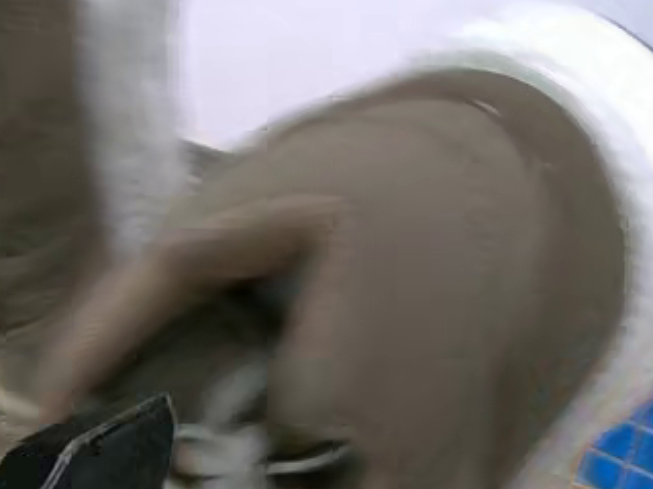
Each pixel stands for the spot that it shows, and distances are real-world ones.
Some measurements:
Euclidean point [90, 432]–point [535, 149]: 89 millimetres.
distant one of point [535, 149], point [141, 453]: Point [535, 149].
Euclidean point [603, 153]–point [141, 453]: 94 millimetres.
camera-to-point [90, 432] distance: 82 millimetres.
